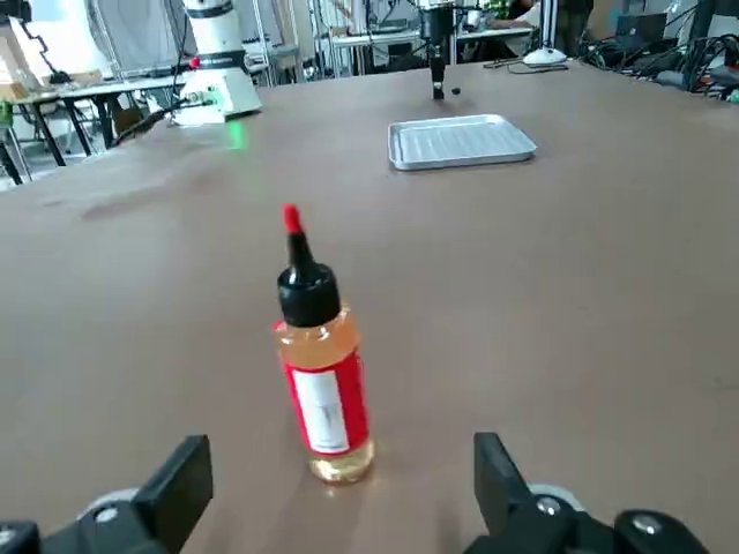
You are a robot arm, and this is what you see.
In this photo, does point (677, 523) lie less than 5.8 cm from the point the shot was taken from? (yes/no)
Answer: no
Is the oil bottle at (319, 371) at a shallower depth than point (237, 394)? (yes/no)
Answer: yes
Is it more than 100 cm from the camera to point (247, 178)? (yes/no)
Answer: no
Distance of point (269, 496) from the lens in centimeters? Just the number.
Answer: 20
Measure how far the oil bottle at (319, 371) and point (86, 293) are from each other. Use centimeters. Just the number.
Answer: 32
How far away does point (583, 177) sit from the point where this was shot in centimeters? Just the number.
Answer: 52
